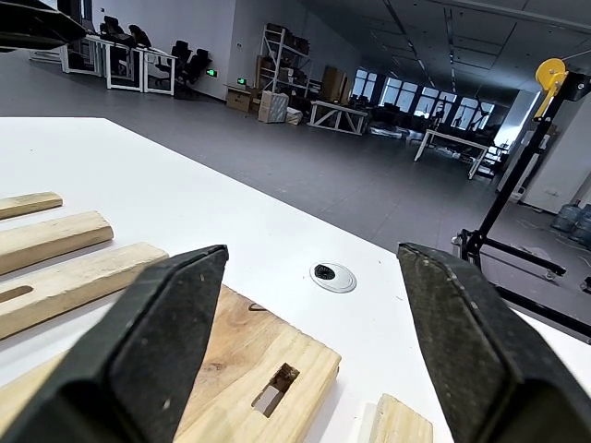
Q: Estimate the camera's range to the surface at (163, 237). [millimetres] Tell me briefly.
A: Estimated at 338 mm.
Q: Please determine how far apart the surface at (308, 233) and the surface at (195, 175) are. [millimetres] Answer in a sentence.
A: My estimate is 263 mm.
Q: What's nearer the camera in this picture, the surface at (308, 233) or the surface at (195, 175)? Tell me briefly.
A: The surface at (308, 233), by the look of it.
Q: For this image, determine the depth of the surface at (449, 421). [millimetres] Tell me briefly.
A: 70 mm or so.
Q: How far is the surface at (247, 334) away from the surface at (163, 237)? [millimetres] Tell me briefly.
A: Around 194 mm, point to point.
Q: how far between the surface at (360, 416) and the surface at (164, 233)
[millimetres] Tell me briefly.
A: Straight line: 287 mm.
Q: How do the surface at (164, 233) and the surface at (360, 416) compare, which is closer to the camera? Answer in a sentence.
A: The closer one is the surface at (360, 416).
